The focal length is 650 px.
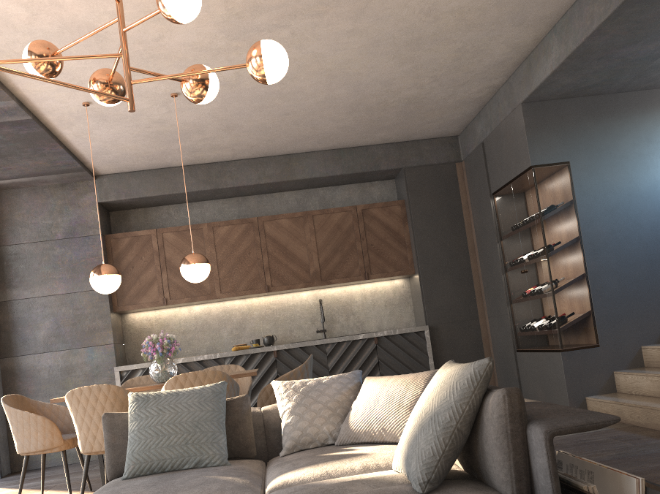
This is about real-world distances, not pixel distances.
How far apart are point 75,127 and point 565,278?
444cm

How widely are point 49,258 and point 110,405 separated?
133 inches

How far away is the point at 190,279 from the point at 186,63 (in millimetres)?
1598

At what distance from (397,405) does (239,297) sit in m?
4.38

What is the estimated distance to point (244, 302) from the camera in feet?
24.6

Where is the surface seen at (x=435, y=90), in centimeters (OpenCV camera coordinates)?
(95, -142, 605)

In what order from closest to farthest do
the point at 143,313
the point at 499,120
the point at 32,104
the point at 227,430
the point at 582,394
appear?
the point at 227,430 < the point at 32,104 < the point at 582,394 < the point at 499,120 < the point at 143,313

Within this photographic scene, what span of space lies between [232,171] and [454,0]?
3441mm

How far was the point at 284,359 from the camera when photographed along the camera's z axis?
6.88 m

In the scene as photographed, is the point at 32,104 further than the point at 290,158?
No

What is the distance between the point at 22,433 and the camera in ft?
14.9

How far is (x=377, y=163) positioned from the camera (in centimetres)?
740

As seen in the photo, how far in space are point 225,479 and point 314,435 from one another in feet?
2.00

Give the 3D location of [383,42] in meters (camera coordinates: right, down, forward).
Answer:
(0.39, -1.51, 4.94)

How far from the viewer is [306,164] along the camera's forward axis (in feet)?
24.0

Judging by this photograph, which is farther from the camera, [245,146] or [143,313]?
[143,313]

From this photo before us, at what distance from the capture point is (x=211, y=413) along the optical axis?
320cm

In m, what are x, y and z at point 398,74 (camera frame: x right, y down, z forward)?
(0.57, -1.44, 5.57)

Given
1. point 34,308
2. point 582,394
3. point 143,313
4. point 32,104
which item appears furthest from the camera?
point 143,313

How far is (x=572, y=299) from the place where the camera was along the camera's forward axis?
18.3 feet

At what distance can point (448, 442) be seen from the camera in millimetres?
2079

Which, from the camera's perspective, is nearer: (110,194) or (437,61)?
(437,61)

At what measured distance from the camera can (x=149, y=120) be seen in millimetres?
5784
